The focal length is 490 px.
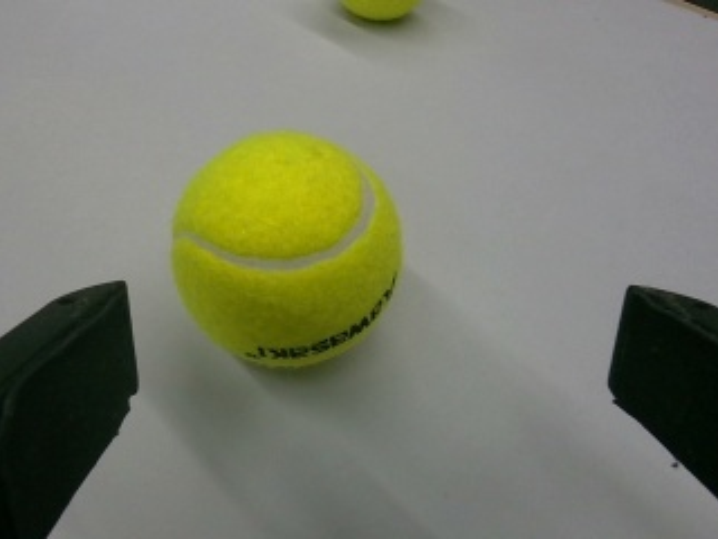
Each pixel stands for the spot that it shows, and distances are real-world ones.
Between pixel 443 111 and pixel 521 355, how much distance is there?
139 millimetres

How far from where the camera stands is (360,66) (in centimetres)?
27.1

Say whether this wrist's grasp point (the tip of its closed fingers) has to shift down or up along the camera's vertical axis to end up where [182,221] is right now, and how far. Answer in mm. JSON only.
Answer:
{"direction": "up", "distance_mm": 21}

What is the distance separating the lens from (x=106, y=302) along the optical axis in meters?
0.078

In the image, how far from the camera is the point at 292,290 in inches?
4.39

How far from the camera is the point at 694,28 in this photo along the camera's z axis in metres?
0.343

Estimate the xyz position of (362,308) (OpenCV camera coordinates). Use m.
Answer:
(0.001, 0.010, 0.123)

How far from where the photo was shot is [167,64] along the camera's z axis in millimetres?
253

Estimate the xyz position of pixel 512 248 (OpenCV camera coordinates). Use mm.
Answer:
(61, -9, 200)

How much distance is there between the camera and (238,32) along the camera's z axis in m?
0.281

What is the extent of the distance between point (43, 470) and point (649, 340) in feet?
0.306

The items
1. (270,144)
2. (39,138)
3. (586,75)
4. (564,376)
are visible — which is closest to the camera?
(270,144)

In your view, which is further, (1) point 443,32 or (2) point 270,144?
(1) point 443,32

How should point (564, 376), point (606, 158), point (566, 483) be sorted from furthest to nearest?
point (606, 158) > point (564, 376) > point (566, 483)

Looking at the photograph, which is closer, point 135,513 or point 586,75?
point 135,513

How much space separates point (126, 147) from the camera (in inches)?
8.23

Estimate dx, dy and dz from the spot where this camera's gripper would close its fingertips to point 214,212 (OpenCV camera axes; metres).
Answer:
(-0.036, -0.022, 0.000)

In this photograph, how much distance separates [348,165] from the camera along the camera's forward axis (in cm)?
12.4

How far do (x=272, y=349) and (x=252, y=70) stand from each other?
0.189 metres

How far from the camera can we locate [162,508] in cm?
12.6

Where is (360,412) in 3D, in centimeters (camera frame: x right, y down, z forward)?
(0.0, 4.4, 15.0)

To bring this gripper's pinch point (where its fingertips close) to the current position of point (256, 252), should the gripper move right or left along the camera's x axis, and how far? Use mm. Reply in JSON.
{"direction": "left", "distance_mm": 25}

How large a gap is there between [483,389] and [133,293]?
0.402ft

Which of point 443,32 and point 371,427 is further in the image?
point 443,32

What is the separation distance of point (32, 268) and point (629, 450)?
207mm

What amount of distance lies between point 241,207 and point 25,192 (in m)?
0.131

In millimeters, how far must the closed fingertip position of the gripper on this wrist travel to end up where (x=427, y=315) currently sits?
67
